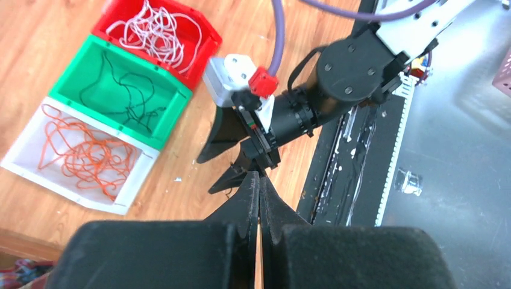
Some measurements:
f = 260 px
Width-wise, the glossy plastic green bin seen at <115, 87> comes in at 4.7 in.
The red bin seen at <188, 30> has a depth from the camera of 19.3 in.
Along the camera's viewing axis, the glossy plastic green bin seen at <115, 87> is 19.2 in out.
